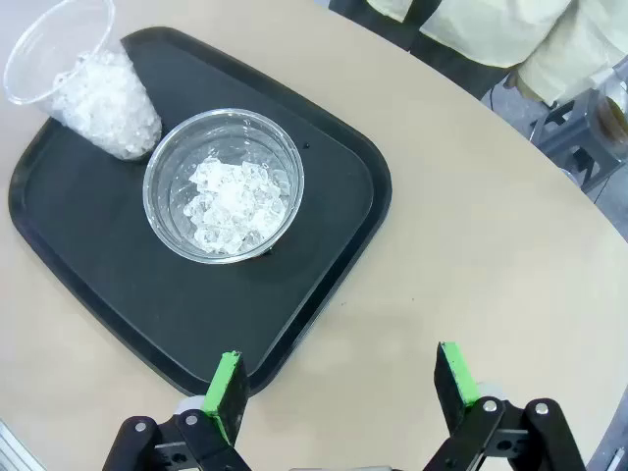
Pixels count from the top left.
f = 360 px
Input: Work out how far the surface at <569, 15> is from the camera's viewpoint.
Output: ~29.8 cm.
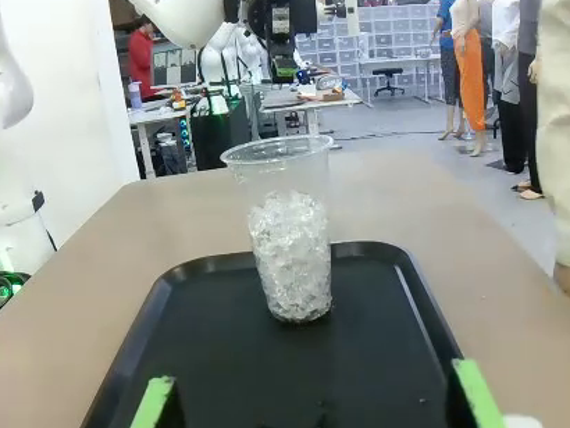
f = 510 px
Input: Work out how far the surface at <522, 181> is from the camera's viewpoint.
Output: ~330.7 cm.
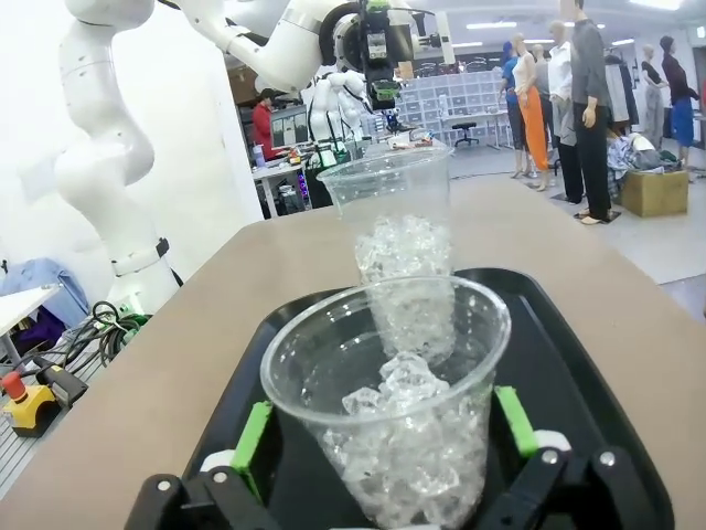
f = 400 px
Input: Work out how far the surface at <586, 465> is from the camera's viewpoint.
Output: ~8.3 cm.
